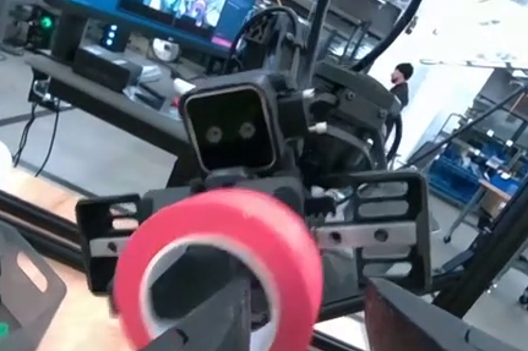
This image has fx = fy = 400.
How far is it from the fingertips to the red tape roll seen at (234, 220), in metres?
Close to 0.028 metres.
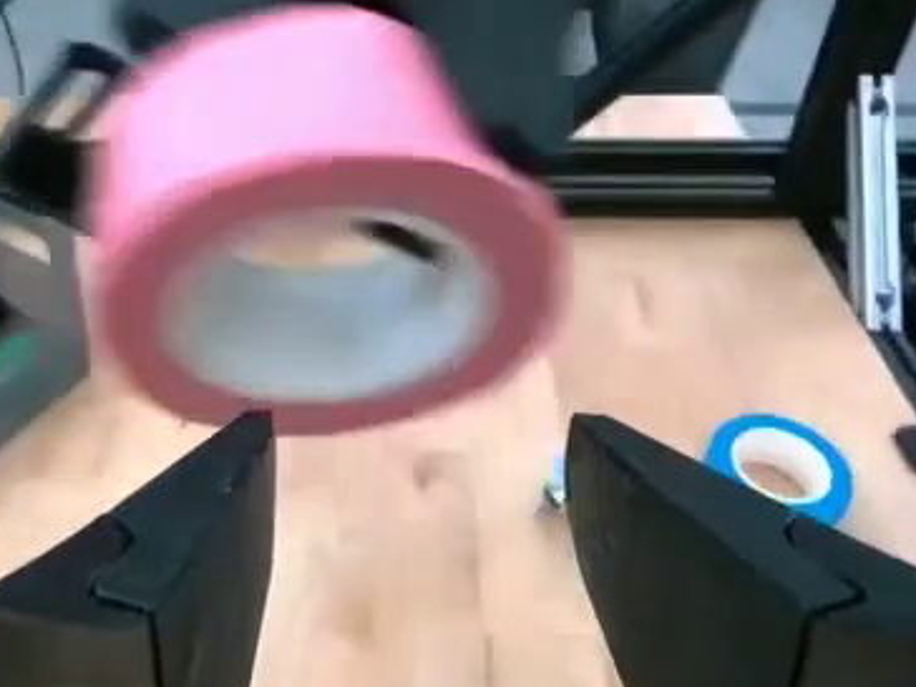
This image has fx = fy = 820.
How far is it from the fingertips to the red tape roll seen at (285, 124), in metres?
Close to 0.047 metres.
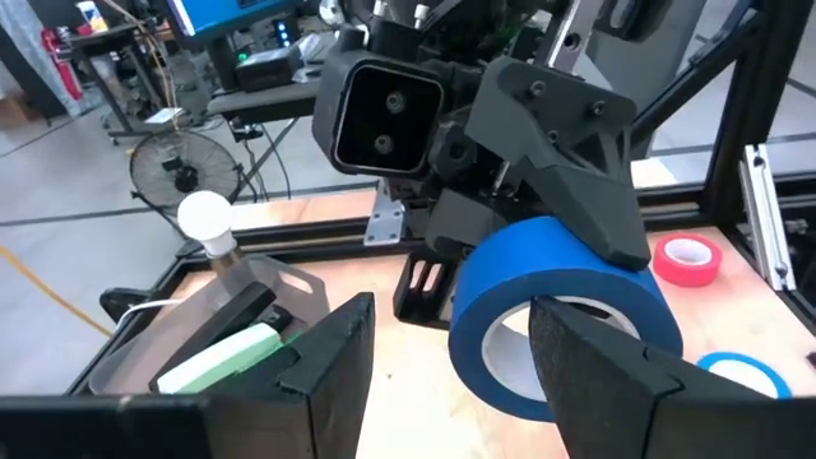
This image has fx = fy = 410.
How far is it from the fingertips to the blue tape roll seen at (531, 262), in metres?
Close to 0.024 metres.
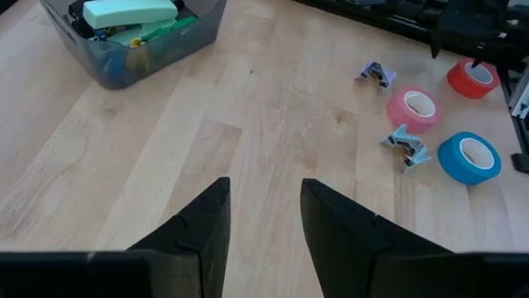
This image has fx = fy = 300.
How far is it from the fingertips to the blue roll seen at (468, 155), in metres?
Close to 0.366 metres.
